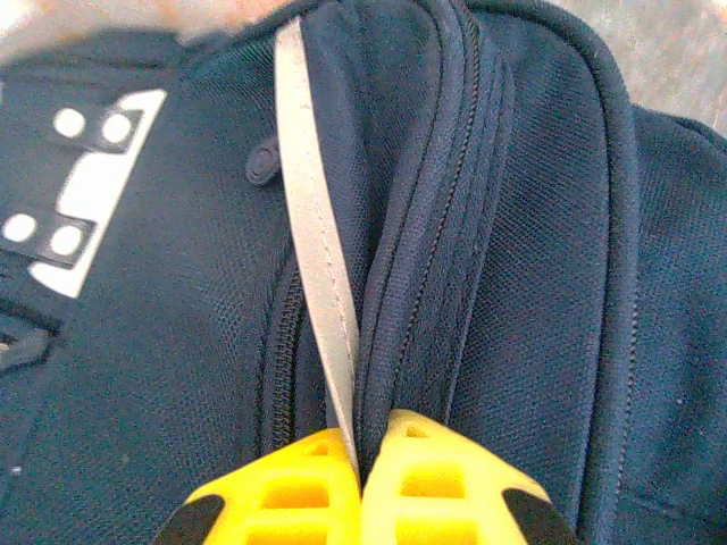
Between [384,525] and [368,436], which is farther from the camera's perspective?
[368,436]

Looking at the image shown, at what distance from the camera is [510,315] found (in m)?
0.102

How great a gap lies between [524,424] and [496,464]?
2.6 cm

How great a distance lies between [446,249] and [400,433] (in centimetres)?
3.8

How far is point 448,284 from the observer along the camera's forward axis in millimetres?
96

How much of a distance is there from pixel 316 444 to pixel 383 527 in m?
0.026

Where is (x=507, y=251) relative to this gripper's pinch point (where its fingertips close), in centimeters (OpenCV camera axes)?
(3.5, -4.0, 1.4)

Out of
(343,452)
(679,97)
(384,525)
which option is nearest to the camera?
(384,525)

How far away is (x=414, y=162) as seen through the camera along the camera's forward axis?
9.4 centimetres

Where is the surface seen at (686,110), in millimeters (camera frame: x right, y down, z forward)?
(319, -158, 430)

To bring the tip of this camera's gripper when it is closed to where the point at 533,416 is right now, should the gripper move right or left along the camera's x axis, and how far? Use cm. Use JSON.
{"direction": "right", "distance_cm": 3.5}

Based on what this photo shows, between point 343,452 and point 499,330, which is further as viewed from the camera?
point 499,330

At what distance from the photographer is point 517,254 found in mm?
106

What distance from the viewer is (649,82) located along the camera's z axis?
0.435 metres

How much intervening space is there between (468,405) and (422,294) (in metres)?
0.028

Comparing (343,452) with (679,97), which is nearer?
(343,452)

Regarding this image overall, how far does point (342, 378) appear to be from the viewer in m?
0.087

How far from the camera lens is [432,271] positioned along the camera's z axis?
0.302ft

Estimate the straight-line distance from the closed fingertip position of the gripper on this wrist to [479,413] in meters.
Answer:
0.026

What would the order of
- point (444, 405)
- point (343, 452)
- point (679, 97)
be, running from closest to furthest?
point (343, 452), point (444, 405), point (679, 97)

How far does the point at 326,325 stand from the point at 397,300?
15 millimetres

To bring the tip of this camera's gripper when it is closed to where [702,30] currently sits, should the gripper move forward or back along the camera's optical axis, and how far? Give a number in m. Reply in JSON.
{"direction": "forward", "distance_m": 0.370}

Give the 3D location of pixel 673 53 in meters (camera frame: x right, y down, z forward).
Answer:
(0.320, -0.223, 0.449)

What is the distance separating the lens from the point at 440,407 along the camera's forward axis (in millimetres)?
96

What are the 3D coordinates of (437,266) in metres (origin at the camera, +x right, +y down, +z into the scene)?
(0.017, -0.002, 0.093)

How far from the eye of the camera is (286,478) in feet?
0.232
